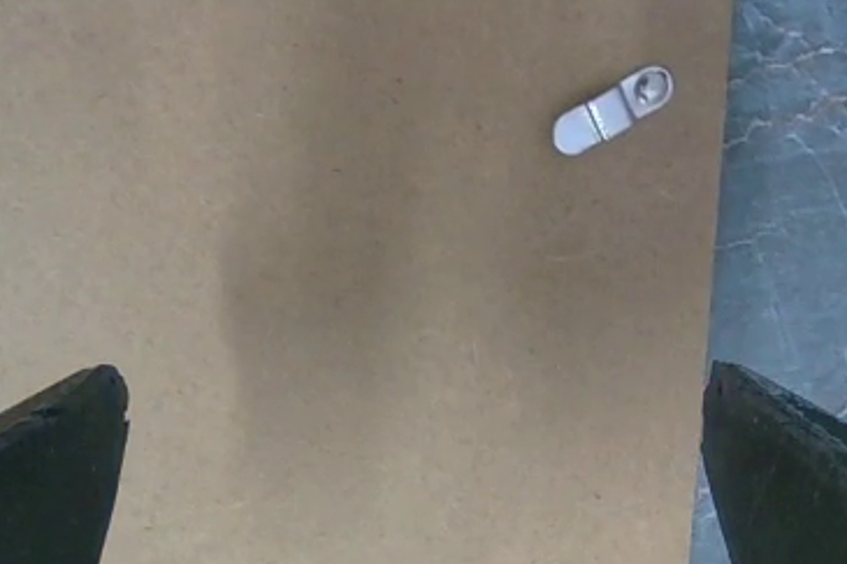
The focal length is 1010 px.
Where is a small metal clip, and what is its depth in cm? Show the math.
Location: (604, 117)
Edge pixels: (554, 144), (672, 77)
Span in pixels = sqrt((672 - 554)**2 + (144 - 77)**2) = 136 px
Physical span ~ 2.4 cm
Depth = focal length * physical span / span in pixels = 1010 * 2.4 / 136 = 17.8 cm
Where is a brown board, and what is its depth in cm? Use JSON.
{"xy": [29, 40], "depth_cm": 17.0}
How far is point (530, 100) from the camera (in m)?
0.177
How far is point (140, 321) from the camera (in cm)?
18.3
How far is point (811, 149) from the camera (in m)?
0.184
